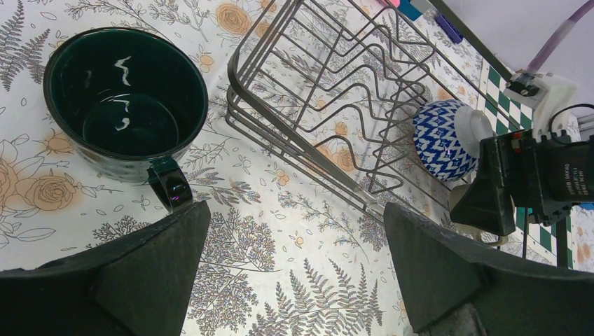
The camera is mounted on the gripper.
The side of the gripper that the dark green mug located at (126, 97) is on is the left.
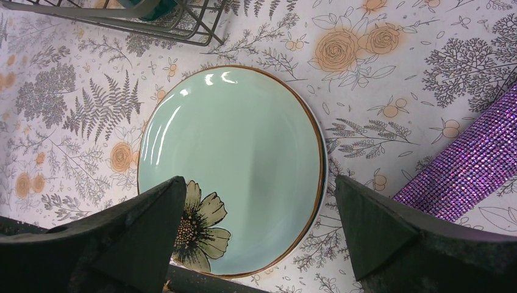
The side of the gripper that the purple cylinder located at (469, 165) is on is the right.
